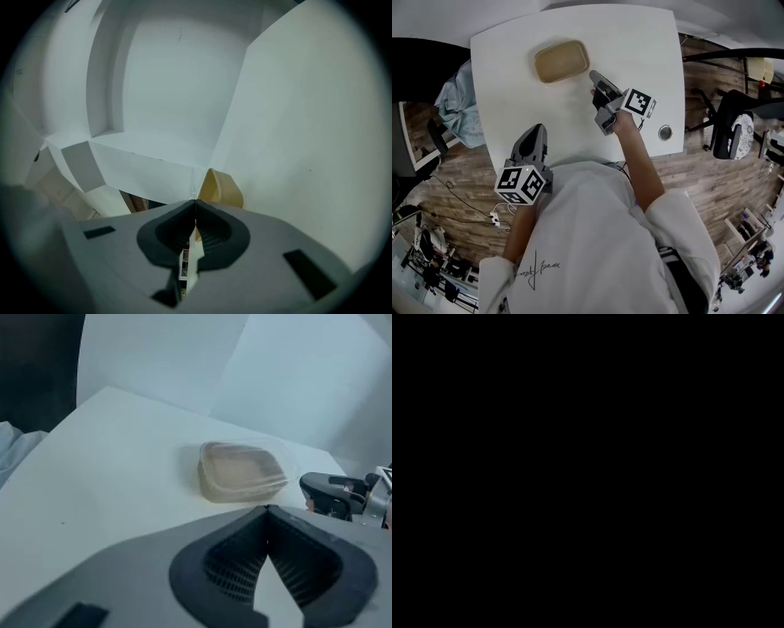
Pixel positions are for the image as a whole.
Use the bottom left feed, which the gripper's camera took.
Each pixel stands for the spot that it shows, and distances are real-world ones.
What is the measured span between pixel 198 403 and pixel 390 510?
471mm

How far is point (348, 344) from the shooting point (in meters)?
0.350

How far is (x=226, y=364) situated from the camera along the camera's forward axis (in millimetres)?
366

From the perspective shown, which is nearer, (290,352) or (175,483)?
(175,483)

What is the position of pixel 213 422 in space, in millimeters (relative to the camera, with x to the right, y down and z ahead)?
(42, -131, 462)

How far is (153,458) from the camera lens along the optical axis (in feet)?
1.047

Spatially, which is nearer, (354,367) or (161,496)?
(161,496)

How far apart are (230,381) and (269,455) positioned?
355 millimetres

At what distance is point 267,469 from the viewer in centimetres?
30.6

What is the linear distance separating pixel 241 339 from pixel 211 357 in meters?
0.198

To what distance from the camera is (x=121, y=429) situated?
342 mm

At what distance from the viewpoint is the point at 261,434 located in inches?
19.55

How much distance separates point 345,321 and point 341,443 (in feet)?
2.074

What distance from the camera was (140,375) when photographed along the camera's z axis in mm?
415

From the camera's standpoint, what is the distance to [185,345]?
347 mm

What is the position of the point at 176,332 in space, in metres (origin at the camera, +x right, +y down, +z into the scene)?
(-0.069, -0.306, 0.329)

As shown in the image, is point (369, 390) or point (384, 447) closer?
point (369, 390)
